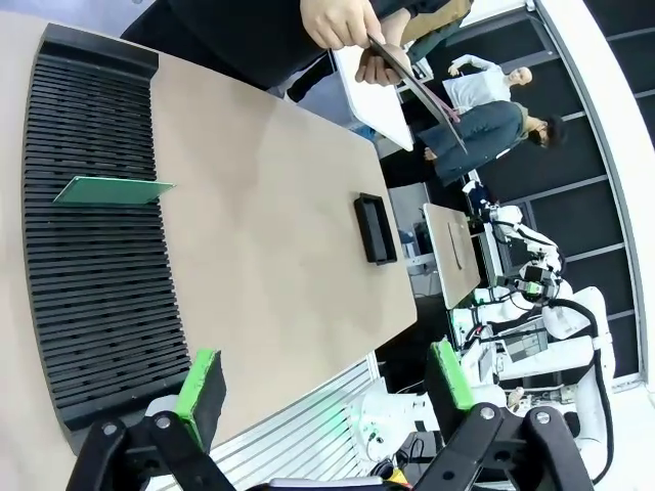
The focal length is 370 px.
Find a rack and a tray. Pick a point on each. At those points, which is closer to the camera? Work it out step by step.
Rack: pixel (103, 266), depth ≈ 34.9 cm
Tray: pixel (376, 228), depth ≈ 99.9 cm
Compare the depths: 34.9 < 99.9
Closer: rack
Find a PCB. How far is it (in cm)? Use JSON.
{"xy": [114, 190], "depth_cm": 34.2}
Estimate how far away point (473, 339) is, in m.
2.173
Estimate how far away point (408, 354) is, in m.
2.118
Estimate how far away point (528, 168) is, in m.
4.178
